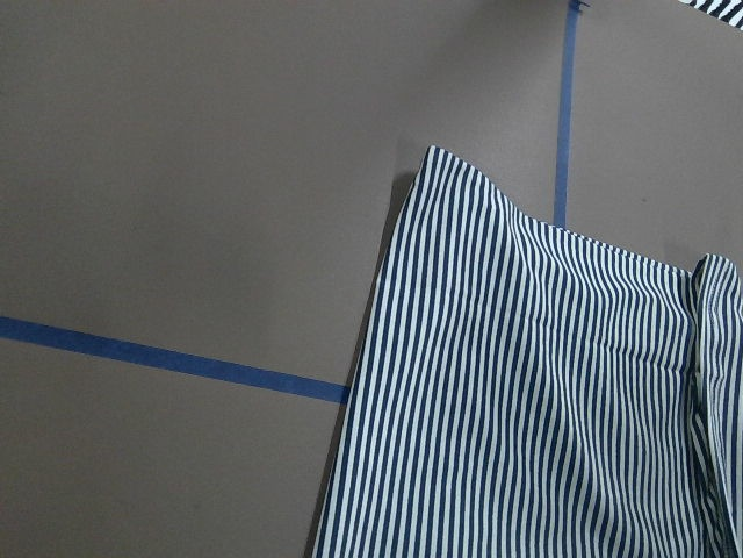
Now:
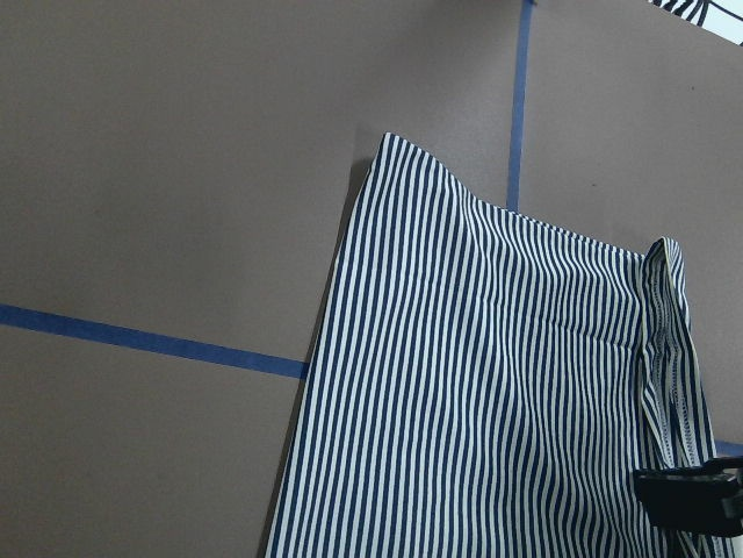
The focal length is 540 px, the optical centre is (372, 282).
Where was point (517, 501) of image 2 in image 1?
[568, 537]
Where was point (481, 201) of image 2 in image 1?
[527, 217]
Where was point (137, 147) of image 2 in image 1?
[175, 160]
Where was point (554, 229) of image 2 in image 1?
[603, 246]
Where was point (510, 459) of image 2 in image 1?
[560, 491]
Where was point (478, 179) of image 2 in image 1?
[524, 194]
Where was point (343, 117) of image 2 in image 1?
[384, 130]
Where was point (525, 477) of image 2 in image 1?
[577, 510]
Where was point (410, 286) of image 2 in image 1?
[455, 306]
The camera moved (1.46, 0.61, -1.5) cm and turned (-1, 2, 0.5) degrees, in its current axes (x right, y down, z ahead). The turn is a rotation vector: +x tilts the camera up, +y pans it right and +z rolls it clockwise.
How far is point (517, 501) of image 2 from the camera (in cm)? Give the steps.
Match in image 1: (568, 537)
Lens distortion: small
Corrected for the turn = (568, 537) rotated by (1, -2, -0.5) degrees = (548, 521)
Parallax in x = 548 - 517 = 31 px
Pixels from centre = 548 - 372 = 176 px
Depth = (focal length · move right - pixels from centre · move ahead) / parallax = (540 · 1.46 - 176 · (-1.5)) / 31 = (788.4 - (-264)) / 31 = 1052.4 / 31 = 33.9 cm
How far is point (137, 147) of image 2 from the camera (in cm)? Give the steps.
Match in image 1: (175, 160)
Lens distortion: small
Corrected for the turn = (175, 160) rotated by (1, -2, -0.5) degrees = (151, 150)
Parallax in x = 151 - 137 = 14 px
Pixels from centre = 151 - 372 = -221 px
Depth = (focal length · move right - pixels from centre · move ahead) / parallax = (540 · 1.46 - (-221) · (-1.5)) / 14 = (788.4 - 331.5) / 14 = 456.9 / 14 = 32.6 cm
